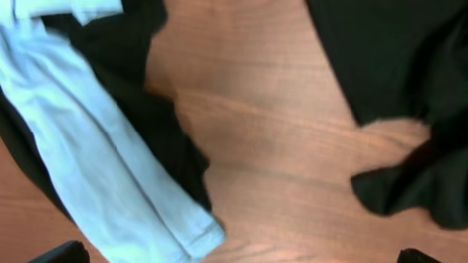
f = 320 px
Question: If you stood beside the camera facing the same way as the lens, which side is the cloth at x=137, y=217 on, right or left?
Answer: left

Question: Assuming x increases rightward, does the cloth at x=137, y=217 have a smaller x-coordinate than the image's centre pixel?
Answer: yes

